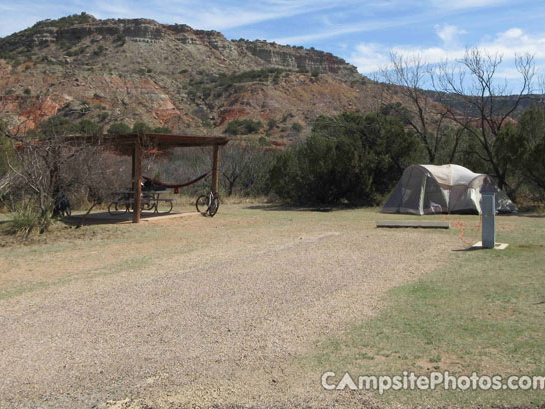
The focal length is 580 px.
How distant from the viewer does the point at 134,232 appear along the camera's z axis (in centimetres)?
1386

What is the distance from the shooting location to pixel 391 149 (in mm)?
23149

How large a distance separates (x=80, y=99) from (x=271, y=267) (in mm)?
41638

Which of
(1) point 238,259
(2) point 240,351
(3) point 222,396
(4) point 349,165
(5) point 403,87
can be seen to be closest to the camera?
(3) point 222,396

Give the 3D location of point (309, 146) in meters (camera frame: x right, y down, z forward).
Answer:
(1.49, -2.34, 23.63)

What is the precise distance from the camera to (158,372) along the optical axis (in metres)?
4.47

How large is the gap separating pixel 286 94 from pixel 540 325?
56.3m

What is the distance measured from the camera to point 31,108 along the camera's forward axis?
55.6ft

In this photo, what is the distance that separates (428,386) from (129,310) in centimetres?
344

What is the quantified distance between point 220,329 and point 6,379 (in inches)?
76.9

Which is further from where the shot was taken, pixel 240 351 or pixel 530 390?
pixel 240 351

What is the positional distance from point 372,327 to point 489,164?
1988cm

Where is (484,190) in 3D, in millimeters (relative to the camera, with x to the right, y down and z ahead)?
(7036, -465, 19601)

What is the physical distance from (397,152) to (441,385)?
64.2ft

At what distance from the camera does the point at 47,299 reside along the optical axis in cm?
693

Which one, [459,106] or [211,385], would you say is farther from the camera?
[459,106]

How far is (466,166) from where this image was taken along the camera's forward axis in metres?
24.5

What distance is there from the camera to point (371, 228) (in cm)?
1459

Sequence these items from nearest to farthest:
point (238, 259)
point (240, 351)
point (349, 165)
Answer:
point (240, 351)
point (238, 259)
point (349, 165)

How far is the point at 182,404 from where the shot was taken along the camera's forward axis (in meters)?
3.91

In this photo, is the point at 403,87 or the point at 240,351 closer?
the point at 240,351

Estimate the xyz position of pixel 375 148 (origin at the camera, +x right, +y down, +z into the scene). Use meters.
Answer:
(4.04, -2.20, 23.04)

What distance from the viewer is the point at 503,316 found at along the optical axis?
6.02m
